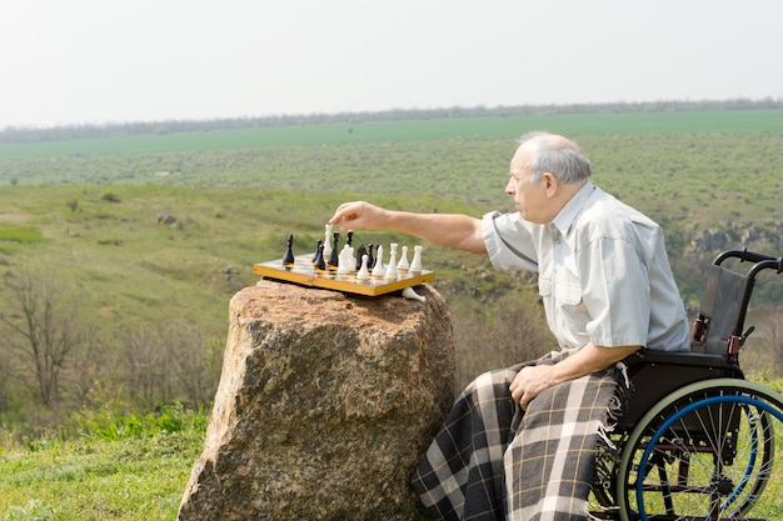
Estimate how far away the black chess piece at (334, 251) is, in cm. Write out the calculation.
Endpoints: (334, 232), (333, 269)
Actual size: about 23.0 cm
Size in pixels = sqrt((334 - 333)^2 + (269 - 232)^2) = 37 px
Focal length: about 900 px
Depth = focal length * actual size / size in pixels = 900 * 23.0 / 37 = 559.5 cm
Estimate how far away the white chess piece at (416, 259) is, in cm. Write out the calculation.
Endpoints: (420, 245), (415, 273)
Actual size: about 16.3 cm
Size in pixels = sqrt((420 - 415)^2 + (273 - 245)^2) = 28 px
Depth = focal length * actual size / size in pixels = 900 * 16.3 / 28 = 523.9 cm
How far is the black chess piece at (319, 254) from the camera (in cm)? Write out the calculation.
Endpoints: (319, 240), (321, 271)
Actual size: about 18.1 cm
Size in pixels = sqrt((321 - 319)^2 + (271 - 240)^2) = 31 px
Depth = focal length * actual size / size in pixels = 900 * 18.1 / 31 = 525.5 cm
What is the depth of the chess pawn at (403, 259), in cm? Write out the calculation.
Endpoints: (405, 245), (402, 270)
Actual size: about 14.6 cm
Size in pixels = sqrt((405 - 402)^2 + (270 - 245)^2) = 25 px
Depth = focal length * actual size / size in pixels = 900 * 14.6 / 25 = 525.6 cm
